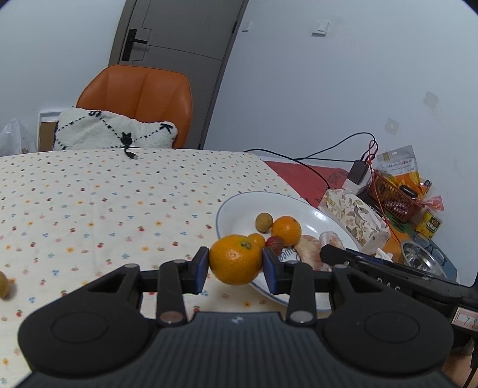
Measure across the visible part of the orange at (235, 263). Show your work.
Actual size ≈ 3.4 cm
Edges: (235, 234), (235, 285)
Apparent size = 285 - 234 = 51 px
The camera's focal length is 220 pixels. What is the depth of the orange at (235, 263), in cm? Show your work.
Depth = focal length × actual size / apparent size = 220 × 3.4 / 51 = 14.7 cm
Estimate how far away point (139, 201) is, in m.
0.289
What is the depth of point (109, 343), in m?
0.042
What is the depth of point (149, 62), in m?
1.228
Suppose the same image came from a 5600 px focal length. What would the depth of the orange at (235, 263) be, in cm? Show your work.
Depth = focal length × actual size / apparent size = 5600 × 3.4 / 51 = 373.3 cm
